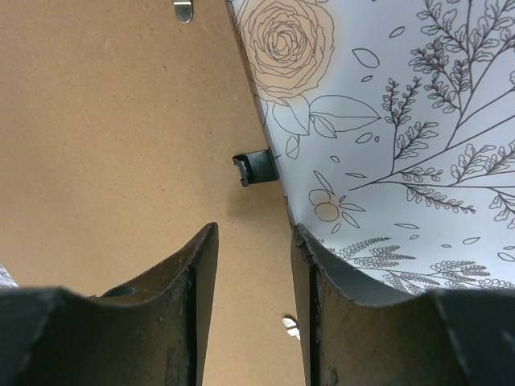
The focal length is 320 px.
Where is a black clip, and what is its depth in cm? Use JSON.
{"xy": [256, 165], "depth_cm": 14.2}
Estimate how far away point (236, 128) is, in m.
0.137
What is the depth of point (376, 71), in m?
0.108
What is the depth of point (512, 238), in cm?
11.8
